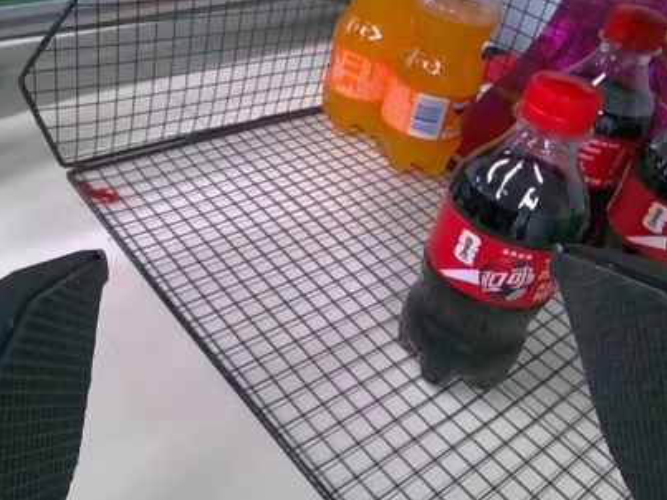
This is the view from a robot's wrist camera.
Point <499, 429> sits 12.6 inches from the camera.
With point <335, 419> set to zero depth, point <265, 95> sits at 9.5 inches.
The depth at point <151, 338> is 12.4 inches.
The camera's distance to point <166, 426> comes out to 10.9 inches.
From where the picture was taken, point <416, 217> is about 17.5 inches away.
The depth at point <12, 176> is 15.6 inches.
Measured in 3D, the distance from point <265, 95> to point <151, 338> is 11.4 inches.
